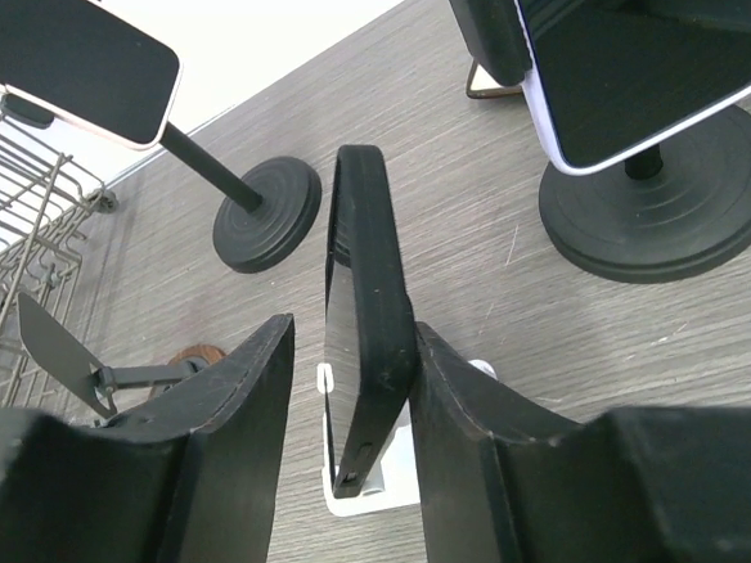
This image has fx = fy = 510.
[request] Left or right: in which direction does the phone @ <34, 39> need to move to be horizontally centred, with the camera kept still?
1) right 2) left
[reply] 1)
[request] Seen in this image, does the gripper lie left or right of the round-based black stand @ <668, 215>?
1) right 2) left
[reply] 2)
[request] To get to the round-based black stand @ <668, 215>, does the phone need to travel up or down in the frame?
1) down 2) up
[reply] 1)
